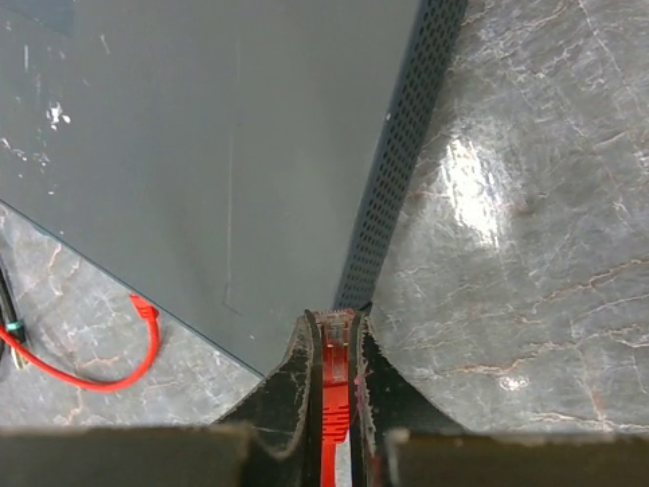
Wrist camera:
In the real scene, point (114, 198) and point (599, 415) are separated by 26.1 centimeters, point to point.
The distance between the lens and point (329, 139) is 20.4 centimeters.
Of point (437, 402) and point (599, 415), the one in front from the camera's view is point (599, 415).
